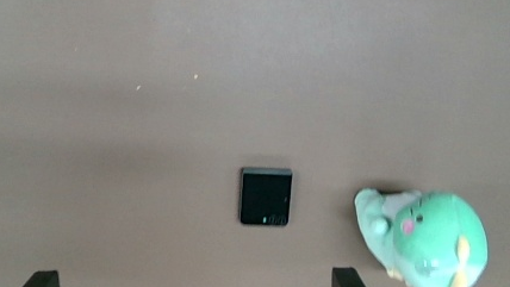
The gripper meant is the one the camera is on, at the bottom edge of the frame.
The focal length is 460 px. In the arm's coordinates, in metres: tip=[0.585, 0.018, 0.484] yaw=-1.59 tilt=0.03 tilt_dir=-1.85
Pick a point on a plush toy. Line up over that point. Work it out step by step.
Plush toy: pixel (427, 238)
Spot straight below the gripper: (204, 109)
Offset right in the image ≈ 0.251 m
Offset up in the image ≈ -0.133 m
Image right, in the arm's axes = (cos(yaw), sin(yaw)) = (cos(-1.59), sin(-1.59)) = (-0.019, -1.000)
Image up, in the arm's axes = (-sin(yaw), cos(yaw)) = (1.000, -0.019)
Move = offset right * image right + offset up * image up = 0.251 * (-0.019, -1.000) + (-0.133) * (1.000, -0.019) = (-0.138, -0.248) m
Target = tip + move = (0.585, 0.018) + (-0.138, -0.248) = (0.447, -0.230) m
Length of the move = sqrt((-0.138)^2 + (-0.248)^2) = 0.284 m
Lined up to begin with (within 0.02 m)? 0.284 >= 0.02, so no
